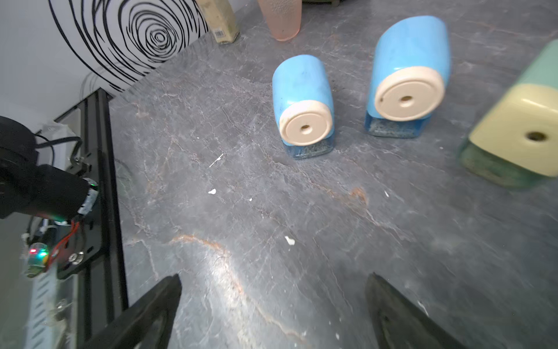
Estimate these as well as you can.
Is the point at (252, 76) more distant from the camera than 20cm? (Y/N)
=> Y
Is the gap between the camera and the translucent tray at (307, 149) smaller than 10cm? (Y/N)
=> N
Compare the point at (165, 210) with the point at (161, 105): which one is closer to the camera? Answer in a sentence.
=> Of the two, the point at (165, 210) and the point at (161, 105), the one nearest the camera is the point at (165, 210).
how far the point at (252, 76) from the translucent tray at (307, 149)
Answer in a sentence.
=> The estimated distance from the translucent tray at (307, 149) to the point at (252, 76) is 19.0cm.
